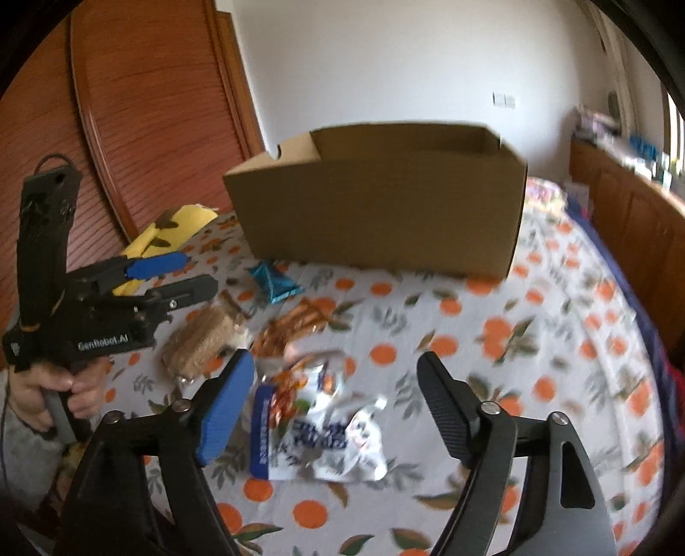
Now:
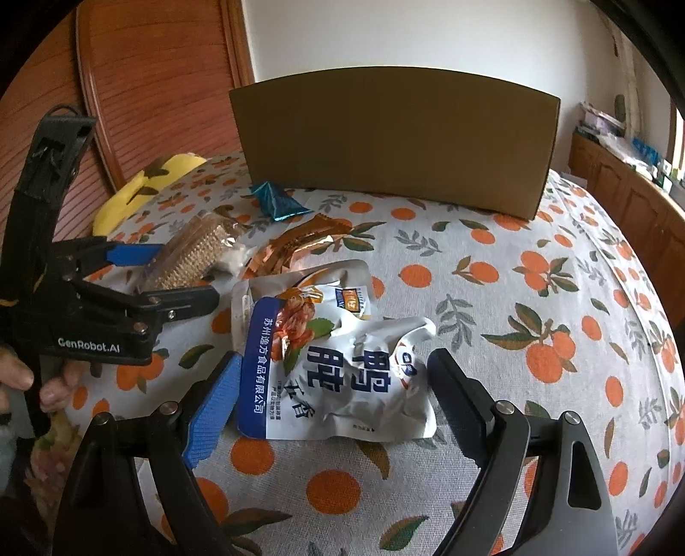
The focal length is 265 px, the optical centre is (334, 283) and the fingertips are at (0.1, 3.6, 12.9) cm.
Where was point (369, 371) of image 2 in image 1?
[332, 437]
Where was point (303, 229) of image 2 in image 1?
[293, 319]
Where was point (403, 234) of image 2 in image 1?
[377, 313]
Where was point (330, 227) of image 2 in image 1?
[316, 313]
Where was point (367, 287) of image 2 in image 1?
[341, 371]
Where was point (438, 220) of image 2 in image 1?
[411, 293]
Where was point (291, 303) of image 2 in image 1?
[281, 388]
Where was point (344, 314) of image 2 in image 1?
[319, 396]
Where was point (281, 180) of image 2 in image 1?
[277, 255]
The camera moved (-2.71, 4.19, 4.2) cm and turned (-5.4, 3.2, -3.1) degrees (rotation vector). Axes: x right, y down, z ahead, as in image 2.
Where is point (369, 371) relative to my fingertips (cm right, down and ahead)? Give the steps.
Same point in image 1: (332, 437)
Lens distortion: large, but it mostly cancels out here
With the camera's turn undone = (332, 437) rotated by (5.4, -3.2, 3.1) degrees = (310, 405)
Parallax in x = 310 - 369 = -59 px
Pixels from centre = 310 - 334 = -24 px
Depth = (focal length * move right - pixels from centre * move ahead) / parallax = (265 * (-2.71) - (-24) * 4.2) / (-59) = (-718.15 - (-100.8)) / (-59) = -617.35 / (-59) = 10.5 cm
Right of the camera ~ 1.4 cm
Down from the camera ~ 3.7 cm
Offset = (right, down, depth) - fingertips = (1.4, 3.7, 10.5) - (0.1, 3.6, 12.9) = (1.3, 0.1, -2.4) cm
Between the fingers? yes
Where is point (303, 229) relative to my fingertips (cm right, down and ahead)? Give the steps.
Same point in image 1: (293, 319)
Lens distortion: small
With the camera's turn undone = (293, 319) rotated by (5.4, -3.2, 3.1) degrees = (277, 291)
Parallax in y = 291 - 229 = 62 px
Pixels from centre = 291 - 283 = 8 px
Depth = (focal length * move down - pixels from centre * move ahead) / parallax = (265 * 4.19 - 8 * 4.2) / 62 = (1110.35 - 33.6) / 62 = 1076.75 / 62 = 17.4 cm
Right of the camera = (x - centre x) * depth / focal length = (303 - 334) * 17.4 / 265 = -2.0 cm
Down from the camera = (y - centre y) * depth / focal length = (229 - 283) * 17.4 / 265 = -3.5 cm
Offset = (right, down, depth) - fingertips = (-2.0, -3.5, 17.4) - (0.1, 3.6, 12.9) = (-2.1, -7.1, 4.5) cm
Between the fingers? no
